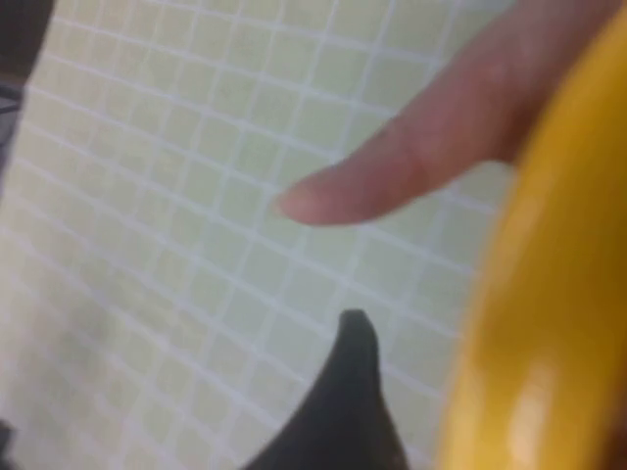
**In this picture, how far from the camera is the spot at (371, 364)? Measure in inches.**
Approx. 3.7 in

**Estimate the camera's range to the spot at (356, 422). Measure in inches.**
Approx. 2.9 in

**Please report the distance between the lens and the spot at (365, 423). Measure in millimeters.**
Approx. 75 mm

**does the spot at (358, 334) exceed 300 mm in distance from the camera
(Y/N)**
N

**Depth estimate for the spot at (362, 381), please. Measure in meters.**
Approx. 0.086 m

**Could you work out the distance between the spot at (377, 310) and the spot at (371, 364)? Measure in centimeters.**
Approx. 32.8 cm

